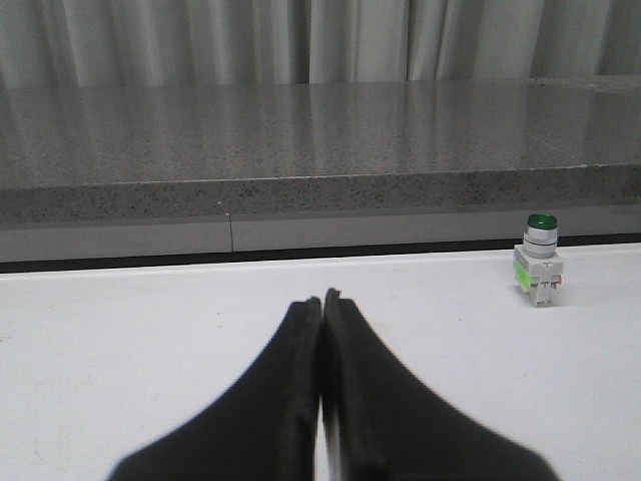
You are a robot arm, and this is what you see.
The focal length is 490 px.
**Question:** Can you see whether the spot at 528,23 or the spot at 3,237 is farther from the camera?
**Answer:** the spot at 528,23

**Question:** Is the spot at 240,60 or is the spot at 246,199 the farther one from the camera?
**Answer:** the spot at 240,60

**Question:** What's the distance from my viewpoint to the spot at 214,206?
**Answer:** approximately 50.9 cm

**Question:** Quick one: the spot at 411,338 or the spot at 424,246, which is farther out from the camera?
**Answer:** the spot at 424,246

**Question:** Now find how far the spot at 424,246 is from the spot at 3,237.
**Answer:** approximately 44.9 cm

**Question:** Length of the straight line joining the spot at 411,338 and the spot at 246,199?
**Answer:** approximately 21.5 cm

